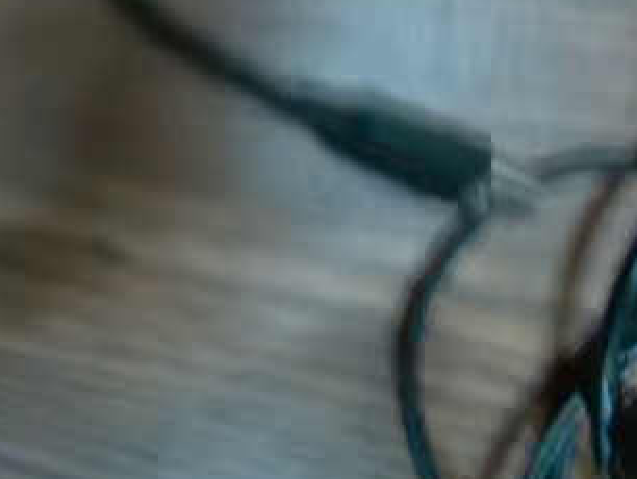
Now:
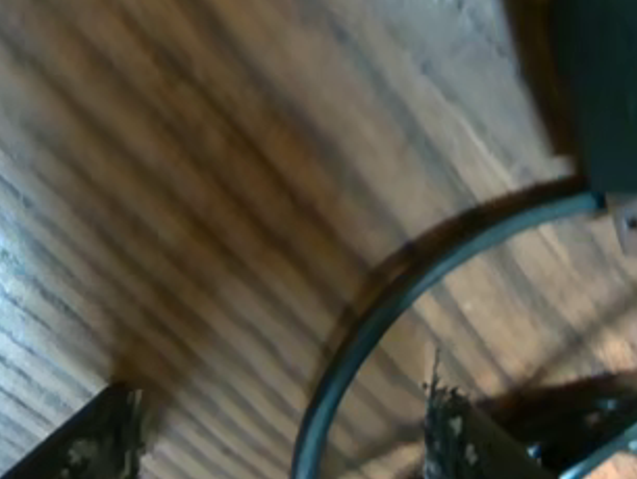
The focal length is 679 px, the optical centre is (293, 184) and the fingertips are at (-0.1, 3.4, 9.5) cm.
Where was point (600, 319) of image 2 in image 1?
[563, 285]
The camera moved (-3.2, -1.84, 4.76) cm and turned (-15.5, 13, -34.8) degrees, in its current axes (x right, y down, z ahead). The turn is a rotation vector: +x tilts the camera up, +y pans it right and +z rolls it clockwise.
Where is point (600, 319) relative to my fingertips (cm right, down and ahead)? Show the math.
Same point in image 1: (563, 285)
Lens distortion: small
Without the rotation = (563, 285) rotated by (15.5, -13, 34.8) degrees = (356, 192)
Shift in x = 356 - 600 = -244 px
Pixels from centre = 356 - 293 = 63 px
Depth = (focal length × move right - pixels from centre × move ahead) / shift = (679 × (-3.2) - 63 × 4.76) / (-244) = (-2172.8 - 299.88) / (-244) = -2472.68 / (-244) = 10.1 cm
Right of the camera = (x - centre x) × depth / focal length = (600 - 293) × 10.1 / 679 = 4.6 cm
Down from the camera = (y - centre y) × depth / focal length = (319 - 184) × 10.1 / 679 = 2.0 cm
From the fingertips = (right, down, depth) - fingertips = (4.6, 2.0, 10.1) - (-0.1, 3.4, 9.5) = (4.7, -1.4, 0.6) cm
If I closed now, would that point be between the fingertips? maybe
